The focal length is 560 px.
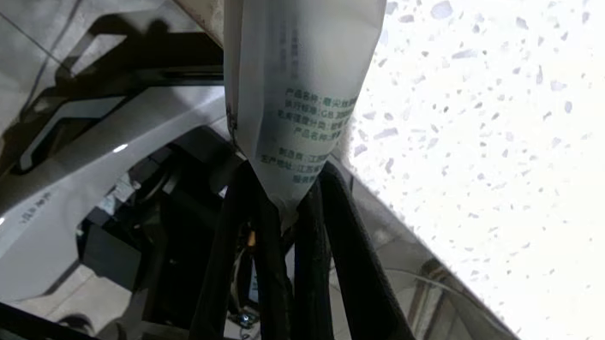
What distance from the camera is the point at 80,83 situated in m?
1.008

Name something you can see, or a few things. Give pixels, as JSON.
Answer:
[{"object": "white printed sachet", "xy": [302, 38]}]

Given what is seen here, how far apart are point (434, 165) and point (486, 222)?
34 millimetres

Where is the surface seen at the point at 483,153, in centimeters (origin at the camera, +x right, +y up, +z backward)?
(5.7, 0.5, -18.7)

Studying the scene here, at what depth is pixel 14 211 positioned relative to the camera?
83.2 cm

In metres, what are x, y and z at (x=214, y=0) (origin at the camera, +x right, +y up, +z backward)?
(-0.023, 0.044, -0.145)

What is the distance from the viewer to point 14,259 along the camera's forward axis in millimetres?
891

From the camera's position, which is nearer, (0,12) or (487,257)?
(487,257)

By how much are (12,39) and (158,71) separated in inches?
13.00

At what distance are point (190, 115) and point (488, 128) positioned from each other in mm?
675

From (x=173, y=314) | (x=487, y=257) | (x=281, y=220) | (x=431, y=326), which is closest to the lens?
(x=281, y=220)

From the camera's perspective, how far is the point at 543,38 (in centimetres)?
17.0

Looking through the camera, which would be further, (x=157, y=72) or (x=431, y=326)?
(x=431, y=326)

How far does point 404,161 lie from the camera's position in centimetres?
18.2

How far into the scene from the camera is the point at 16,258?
89.0 centimetres

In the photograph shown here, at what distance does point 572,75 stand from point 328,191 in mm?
101

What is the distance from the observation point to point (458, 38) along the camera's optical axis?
0.537 feet

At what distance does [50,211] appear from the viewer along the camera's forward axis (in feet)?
2.781
